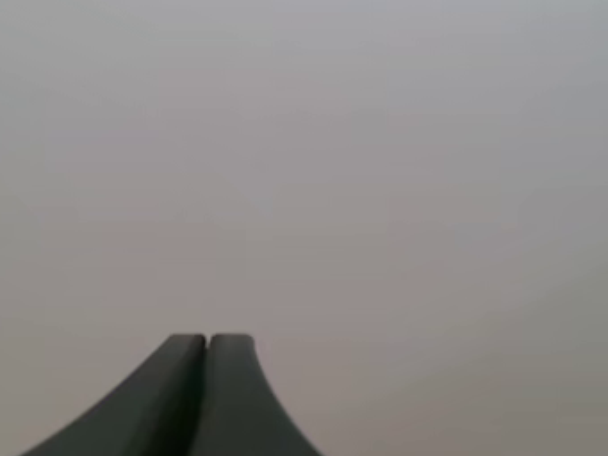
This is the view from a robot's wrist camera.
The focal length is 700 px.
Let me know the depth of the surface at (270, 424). I'd say 0.088 meters.
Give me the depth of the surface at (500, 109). It's about 0.458 meters away.
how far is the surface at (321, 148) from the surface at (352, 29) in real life Around 0.081 meters.
